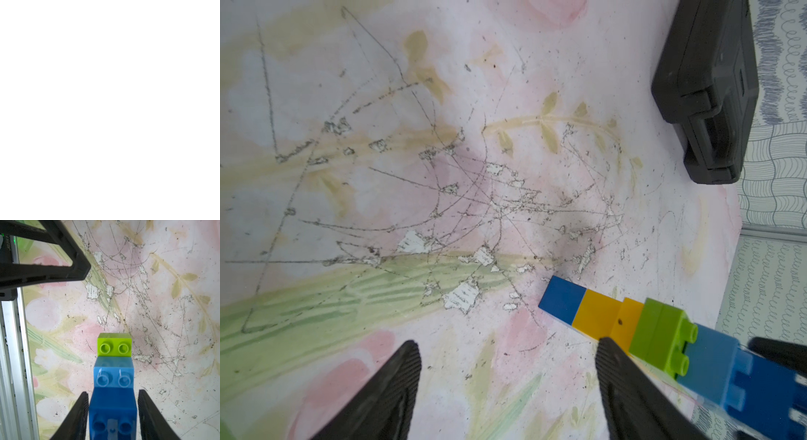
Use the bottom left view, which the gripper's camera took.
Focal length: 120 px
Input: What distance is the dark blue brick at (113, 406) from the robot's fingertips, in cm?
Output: about 1.5 cm
